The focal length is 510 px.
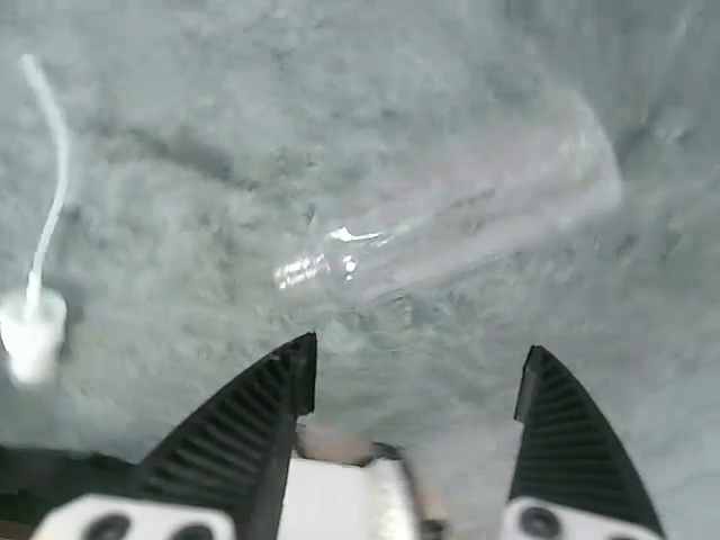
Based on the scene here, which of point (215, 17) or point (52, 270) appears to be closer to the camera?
point (215, 17)

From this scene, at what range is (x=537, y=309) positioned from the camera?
210mm

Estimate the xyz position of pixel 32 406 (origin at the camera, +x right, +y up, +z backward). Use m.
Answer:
(-0.166, -0.067, -0.250)

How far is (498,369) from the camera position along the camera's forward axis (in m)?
0.226

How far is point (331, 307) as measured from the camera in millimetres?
213

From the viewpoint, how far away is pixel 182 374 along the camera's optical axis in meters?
0.235

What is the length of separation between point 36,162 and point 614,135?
207 millimetres

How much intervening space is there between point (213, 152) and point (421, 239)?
83 millimetres

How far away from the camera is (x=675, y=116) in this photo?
17.0 centimetres

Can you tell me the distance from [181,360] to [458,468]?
0.145m

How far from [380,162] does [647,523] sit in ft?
0.447

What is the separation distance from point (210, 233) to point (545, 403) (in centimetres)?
14.2

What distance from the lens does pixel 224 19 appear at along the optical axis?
0.161 m

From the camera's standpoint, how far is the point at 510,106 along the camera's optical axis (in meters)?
0.170

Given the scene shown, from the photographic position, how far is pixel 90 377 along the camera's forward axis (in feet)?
0.782

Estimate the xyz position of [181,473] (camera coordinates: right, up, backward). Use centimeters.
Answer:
(-3.2, -3.4, -8.6)

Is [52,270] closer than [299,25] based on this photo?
No

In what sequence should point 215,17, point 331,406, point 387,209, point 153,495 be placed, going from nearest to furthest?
point 153,495 < point 215,17 < point 387,209 < point 331,406

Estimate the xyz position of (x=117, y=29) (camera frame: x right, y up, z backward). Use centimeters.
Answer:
(-8.1, 7.8, -16.4)

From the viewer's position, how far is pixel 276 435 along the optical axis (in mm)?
98

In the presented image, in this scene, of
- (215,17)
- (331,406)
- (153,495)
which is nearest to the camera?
(153,495)

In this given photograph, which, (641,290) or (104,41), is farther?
(641,290)

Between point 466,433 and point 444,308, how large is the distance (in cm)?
7.3
